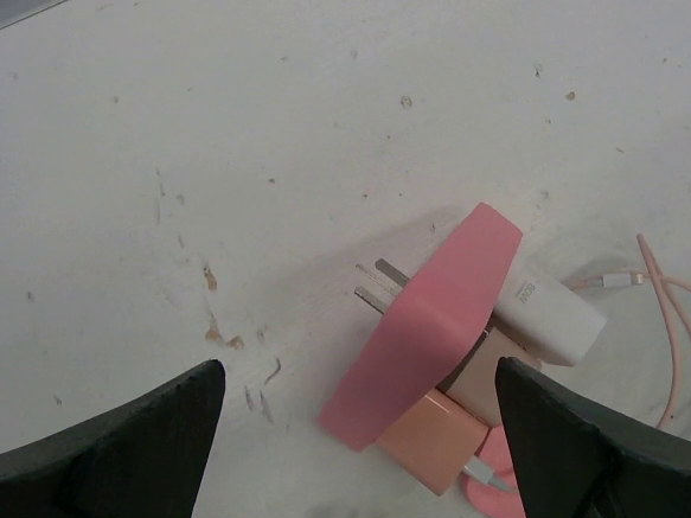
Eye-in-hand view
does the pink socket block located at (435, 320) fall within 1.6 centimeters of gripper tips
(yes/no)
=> No.
